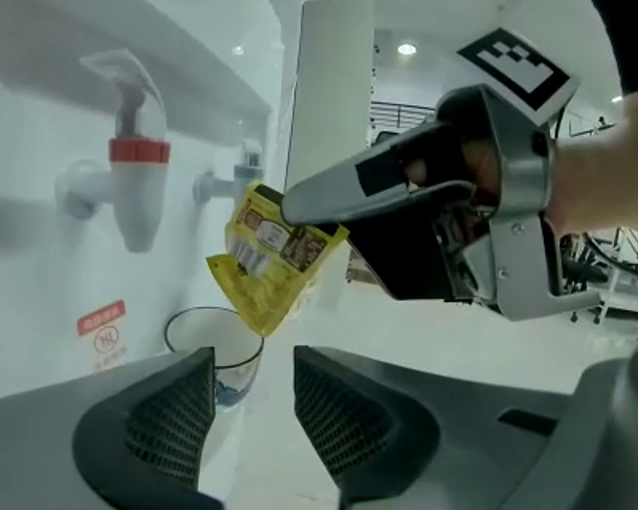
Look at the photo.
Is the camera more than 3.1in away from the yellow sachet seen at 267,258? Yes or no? Yes
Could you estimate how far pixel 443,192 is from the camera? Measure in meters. 0.121
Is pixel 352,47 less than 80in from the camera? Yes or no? Yes
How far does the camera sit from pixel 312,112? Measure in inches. 50.4
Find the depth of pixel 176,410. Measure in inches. 2.7
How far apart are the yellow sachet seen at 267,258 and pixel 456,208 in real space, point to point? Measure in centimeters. 11.4
